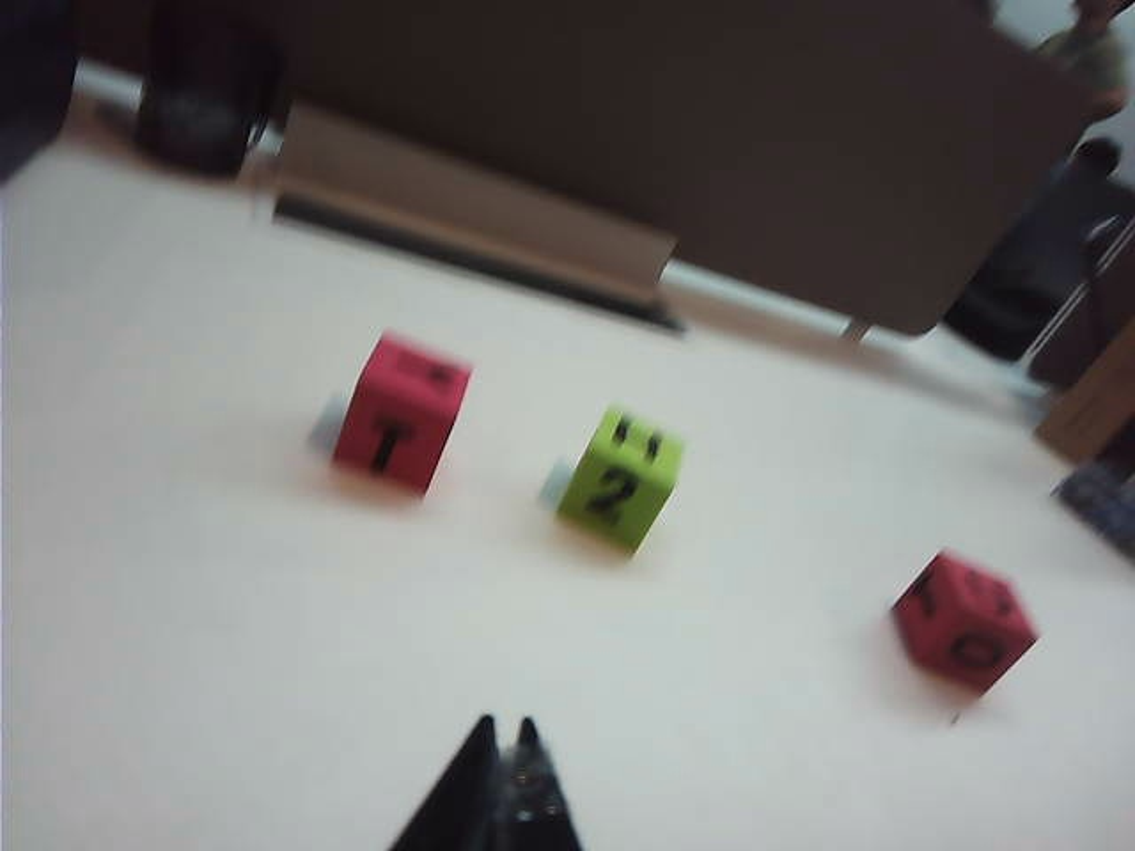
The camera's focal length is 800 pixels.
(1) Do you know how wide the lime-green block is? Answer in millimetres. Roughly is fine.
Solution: about 50 millimetres
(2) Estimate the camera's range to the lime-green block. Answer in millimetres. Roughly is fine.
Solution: about 425 millimetres
